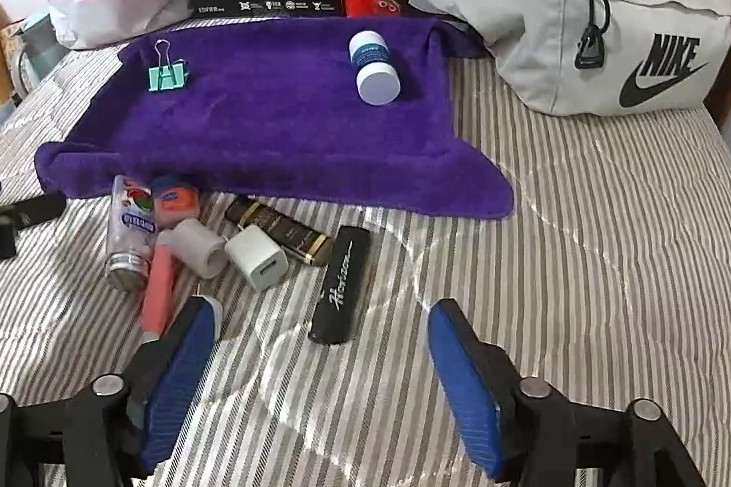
**Question:** Looking at the picture, is the green binder clip at (165, 75) down or up from the white cylinder at (199, 245)? Just say which.
**Answer:** up

**Question:** As the frame is displayed, does the blue-and-white bottle at (374, 68) sit down or up from the white cylinder at (199, 245)?
**Answer:** up

**Question:** Keeping the white cylinder at (199, 245) where it is, which way must the blue-and-white bottle at (374, 68) be moved to reach it, right or left?
**Answer:** left

**Question:** With the green binder clip at (165, 75) as the goal, is the required motion of the dark gold tube at (281, 233) to the left or to the right in the image?
**Answer:** left

